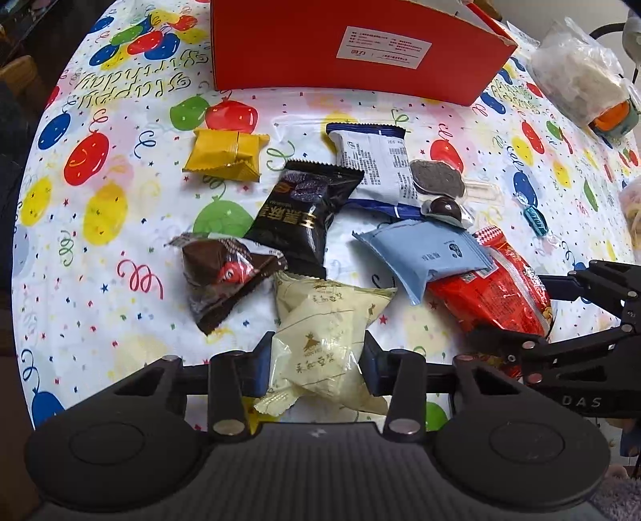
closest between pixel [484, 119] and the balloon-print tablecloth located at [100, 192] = the balloon-print tablecloth located at [100, 192]
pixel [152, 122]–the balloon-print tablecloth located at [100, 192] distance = 0.073 m
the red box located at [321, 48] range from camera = 0.194 m
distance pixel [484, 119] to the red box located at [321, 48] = 0.213 m
